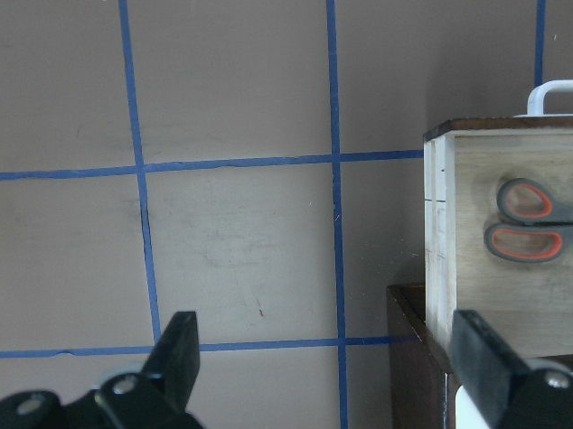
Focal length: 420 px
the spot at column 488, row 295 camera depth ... 40 centimetres
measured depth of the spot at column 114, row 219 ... 53 centimetres
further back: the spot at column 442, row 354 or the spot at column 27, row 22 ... the spot at column 27, row 22
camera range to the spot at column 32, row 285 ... 55 centimetres
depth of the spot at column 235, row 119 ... 51 centimetres
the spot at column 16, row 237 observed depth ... 54 centimetres
